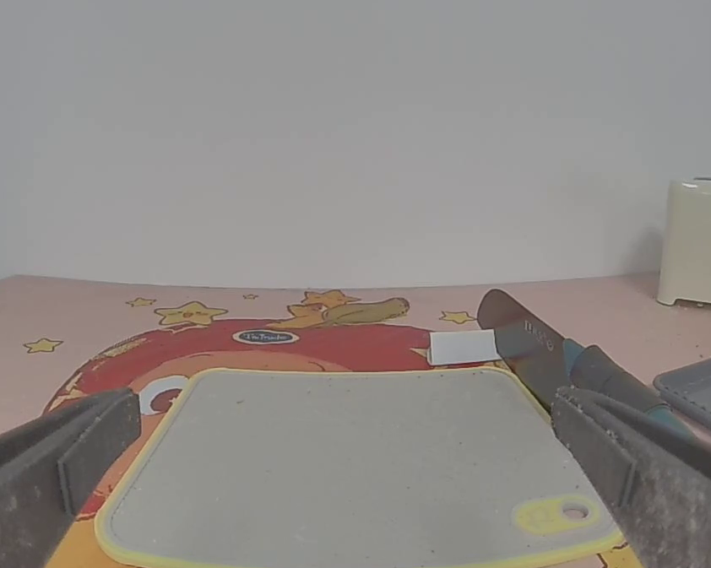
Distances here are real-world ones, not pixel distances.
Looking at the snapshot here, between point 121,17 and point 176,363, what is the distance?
1.630 feet

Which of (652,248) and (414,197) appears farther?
(652,248)

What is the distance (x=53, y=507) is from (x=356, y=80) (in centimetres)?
58.6

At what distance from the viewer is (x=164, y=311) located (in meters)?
0.503

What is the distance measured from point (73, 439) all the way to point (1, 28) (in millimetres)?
763

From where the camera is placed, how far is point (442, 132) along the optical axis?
58.4 centimetres

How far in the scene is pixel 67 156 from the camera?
21.53 inches

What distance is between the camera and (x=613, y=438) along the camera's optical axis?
8.6 cm

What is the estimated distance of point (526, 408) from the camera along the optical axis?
0.307 metres

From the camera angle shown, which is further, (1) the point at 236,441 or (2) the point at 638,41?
(2) the point at 638,41

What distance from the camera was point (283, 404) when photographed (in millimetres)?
319

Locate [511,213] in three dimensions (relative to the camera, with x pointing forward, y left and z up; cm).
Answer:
(62.1, -22.8, 9.7)

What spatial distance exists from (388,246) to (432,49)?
286 millimetres

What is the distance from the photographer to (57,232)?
574 millimetres

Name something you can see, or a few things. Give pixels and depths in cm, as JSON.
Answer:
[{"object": "cutting board", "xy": [349, 467], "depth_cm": 25.3}]

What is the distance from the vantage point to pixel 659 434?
0.078 m

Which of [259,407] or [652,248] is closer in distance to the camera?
[259,407]

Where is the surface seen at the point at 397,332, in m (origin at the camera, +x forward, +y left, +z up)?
(0.468, -0.044, -0.051)
